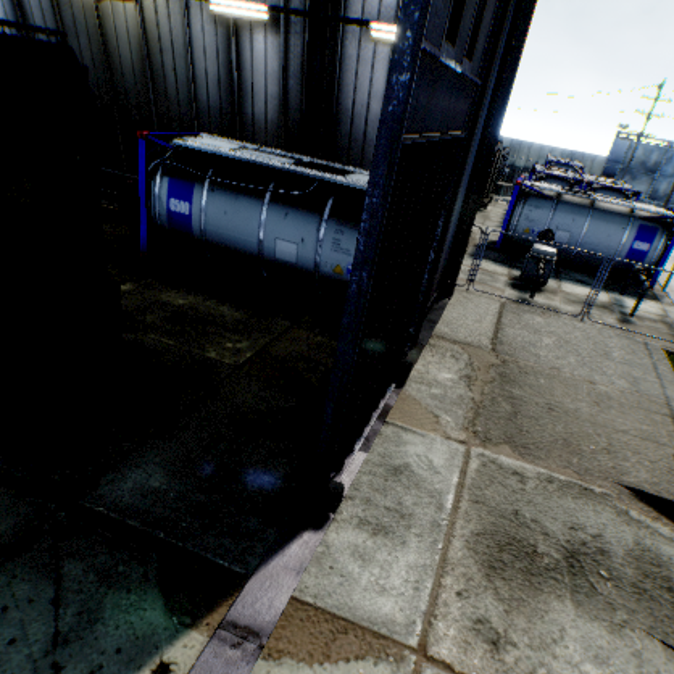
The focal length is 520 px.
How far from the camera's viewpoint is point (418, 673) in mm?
4657

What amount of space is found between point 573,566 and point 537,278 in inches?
535

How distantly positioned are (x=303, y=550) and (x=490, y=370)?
7.01 metres

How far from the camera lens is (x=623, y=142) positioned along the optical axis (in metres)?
63.1

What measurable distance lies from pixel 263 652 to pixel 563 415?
7.65 metres

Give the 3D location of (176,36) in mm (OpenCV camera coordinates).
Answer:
(-4381, -8002, 15119)

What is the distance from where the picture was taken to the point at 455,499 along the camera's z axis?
282 inches

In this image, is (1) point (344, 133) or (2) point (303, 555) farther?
(1) point (344, 133)

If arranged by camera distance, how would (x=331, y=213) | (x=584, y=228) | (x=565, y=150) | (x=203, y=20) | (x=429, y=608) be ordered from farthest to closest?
(x=565, y=150) > (x=584, y=228) > (x=203, y=20) > (x=331, y=213) > (x=429, y=608)

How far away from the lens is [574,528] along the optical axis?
704cm

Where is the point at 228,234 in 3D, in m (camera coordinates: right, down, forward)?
(-2.70, -2.42, 13.12)

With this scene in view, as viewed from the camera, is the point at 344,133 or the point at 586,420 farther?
the point at 344,133

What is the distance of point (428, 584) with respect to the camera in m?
5.68

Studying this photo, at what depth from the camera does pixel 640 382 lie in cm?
1220

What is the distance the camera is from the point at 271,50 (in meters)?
14.4

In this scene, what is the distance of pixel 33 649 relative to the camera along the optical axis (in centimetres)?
424

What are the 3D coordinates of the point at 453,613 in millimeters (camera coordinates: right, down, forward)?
(1290, 3068, 5368)

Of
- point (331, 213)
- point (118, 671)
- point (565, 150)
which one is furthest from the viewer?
point (565, 150)

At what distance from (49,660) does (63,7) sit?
17.6 m

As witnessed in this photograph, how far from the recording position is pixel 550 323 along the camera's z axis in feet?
49.3

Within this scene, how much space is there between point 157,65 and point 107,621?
15.5 metres

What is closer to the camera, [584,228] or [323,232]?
[323,232]

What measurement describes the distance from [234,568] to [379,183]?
4.23 meters
